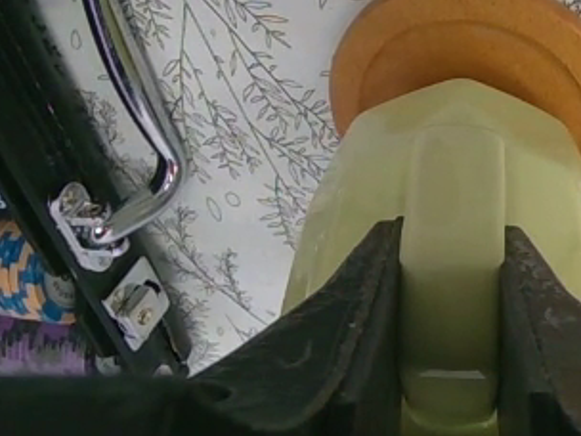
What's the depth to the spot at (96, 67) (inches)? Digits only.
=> 11.4
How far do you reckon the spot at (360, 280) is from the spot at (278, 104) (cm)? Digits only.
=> 16.0
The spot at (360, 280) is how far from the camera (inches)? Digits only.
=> 4.5
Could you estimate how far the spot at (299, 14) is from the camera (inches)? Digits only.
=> 9.4
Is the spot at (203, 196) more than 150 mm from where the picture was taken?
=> Yes.
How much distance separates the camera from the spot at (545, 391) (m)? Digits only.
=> 0.074
